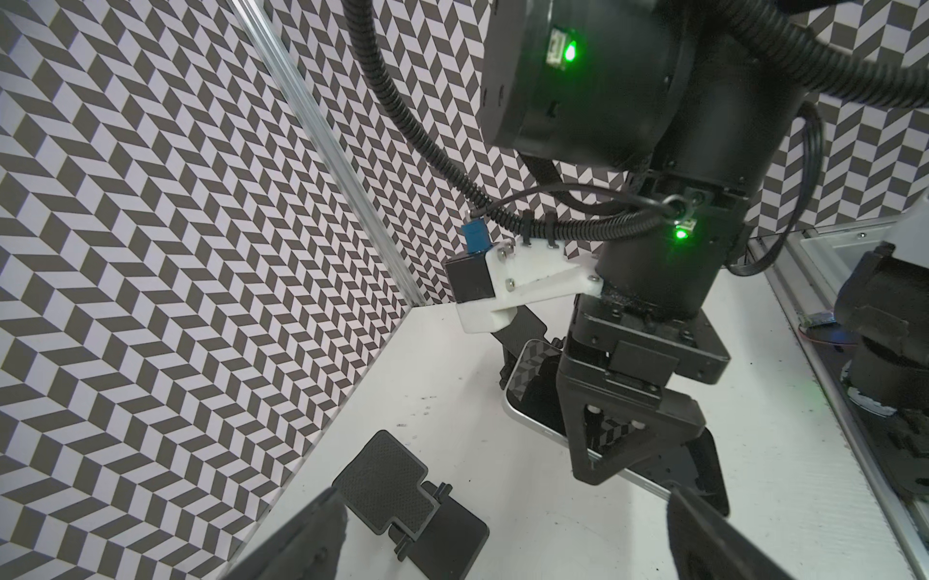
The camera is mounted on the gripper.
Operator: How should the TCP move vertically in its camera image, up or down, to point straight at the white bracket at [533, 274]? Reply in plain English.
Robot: It has to go up to point at the white bracket at [533, 274].
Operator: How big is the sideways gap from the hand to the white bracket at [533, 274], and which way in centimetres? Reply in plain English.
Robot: Estimate: 2.3 centimeters to the right.
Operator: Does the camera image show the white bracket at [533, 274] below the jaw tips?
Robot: No.
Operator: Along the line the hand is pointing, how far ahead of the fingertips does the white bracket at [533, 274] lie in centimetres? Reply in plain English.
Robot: 10.8 centimeters or so.
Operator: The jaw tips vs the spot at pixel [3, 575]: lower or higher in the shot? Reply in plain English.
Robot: The jaw tips are higher in the shot.
